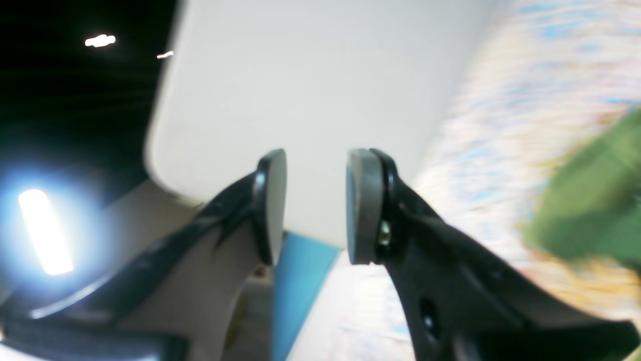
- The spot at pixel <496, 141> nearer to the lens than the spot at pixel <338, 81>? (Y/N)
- Y
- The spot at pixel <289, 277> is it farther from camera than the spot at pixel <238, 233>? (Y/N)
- Y
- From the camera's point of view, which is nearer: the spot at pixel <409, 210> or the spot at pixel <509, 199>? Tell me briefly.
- I'd say the spot at pixel <409, 210>.
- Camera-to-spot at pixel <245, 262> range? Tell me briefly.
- Close to 0.092 m.
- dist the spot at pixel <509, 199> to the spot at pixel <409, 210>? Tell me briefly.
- My estimate is 0.339 m.
